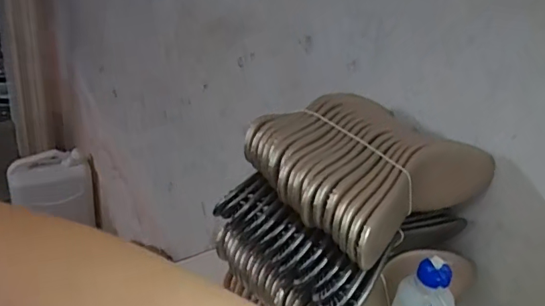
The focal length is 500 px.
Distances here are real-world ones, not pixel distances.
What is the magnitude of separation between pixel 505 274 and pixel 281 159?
30.9cm

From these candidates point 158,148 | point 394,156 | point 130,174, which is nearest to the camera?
point 394,156

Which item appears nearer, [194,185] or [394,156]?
[394,156]

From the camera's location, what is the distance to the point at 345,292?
43.4 cm

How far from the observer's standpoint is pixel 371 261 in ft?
1.436

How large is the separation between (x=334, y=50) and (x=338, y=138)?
8.45 inches

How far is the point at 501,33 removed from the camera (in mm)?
513

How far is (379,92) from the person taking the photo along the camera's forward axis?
0.653 meters

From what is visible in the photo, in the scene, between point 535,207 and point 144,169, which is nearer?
point 535,207

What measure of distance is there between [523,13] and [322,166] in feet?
0.833

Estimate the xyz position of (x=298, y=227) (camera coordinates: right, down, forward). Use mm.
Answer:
(25, 72, 475)

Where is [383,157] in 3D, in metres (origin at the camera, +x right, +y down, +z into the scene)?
(0.110, 0.005, 0.490)

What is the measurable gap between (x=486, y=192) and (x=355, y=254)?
229mm

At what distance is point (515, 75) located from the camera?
513 millimetres

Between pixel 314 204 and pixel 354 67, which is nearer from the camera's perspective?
pixel 314 204

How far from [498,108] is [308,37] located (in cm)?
28.6

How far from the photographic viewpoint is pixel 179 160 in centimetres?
116.9

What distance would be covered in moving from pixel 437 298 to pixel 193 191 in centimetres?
82.6

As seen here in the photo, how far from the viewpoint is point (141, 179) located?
1.308 m

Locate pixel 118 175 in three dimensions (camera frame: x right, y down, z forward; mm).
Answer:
(-433, 62, 1396)

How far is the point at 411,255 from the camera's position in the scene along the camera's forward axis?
1.861ft

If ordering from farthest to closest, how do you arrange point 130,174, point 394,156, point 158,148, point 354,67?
point 130,174 > point 158,148 > point 354,67 > point 394,156

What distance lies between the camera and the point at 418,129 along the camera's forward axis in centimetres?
60.5
